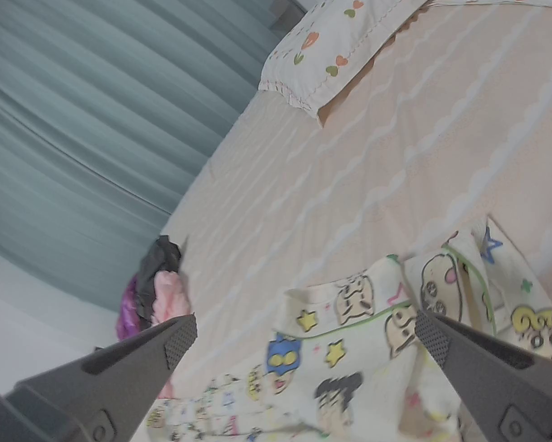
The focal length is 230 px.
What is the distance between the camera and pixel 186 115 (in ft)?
4.604

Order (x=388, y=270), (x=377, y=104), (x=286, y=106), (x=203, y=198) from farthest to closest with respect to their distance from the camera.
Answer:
1. (x=203, y=198)
2. (x=286, y=106)
3. (x=377, y=104)
4. (x=388, y=270)

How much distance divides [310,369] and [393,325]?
0.085 metres

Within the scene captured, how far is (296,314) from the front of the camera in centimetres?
22.5

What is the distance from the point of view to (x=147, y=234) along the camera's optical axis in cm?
185.7

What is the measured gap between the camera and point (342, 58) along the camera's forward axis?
1.132 ft

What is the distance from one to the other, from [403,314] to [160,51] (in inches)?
65.87

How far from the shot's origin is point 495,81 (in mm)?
149

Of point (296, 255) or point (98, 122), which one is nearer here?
point (296, 255)

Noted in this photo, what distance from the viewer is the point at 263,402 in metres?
0.203

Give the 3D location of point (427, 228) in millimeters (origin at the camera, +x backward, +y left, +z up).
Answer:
(-170, -125, -8)

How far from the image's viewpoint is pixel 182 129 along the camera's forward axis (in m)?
1.451

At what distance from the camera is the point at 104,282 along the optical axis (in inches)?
81.25

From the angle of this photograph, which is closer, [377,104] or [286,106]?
[377,104]

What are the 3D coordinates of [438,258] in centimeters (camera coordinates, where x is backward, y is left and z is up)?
(-12.5, -10.1, -2.5)

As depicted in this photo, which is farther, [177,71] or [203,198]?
[177,71]

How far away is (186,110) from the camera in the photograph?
54.54 inches

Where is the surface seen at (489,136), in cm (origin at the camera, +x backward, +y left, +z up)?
(-14.6, -18.6, 7.1)

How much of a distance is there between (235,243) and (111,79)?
1.506 meters

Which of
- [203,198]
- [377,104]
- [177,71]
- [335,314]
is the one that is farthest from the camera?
[177,71]

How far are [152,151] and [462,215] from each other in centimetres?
175.1

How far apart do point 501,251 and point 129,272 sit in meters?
2.517

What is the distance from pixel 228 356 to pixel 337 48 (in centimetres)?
54.1
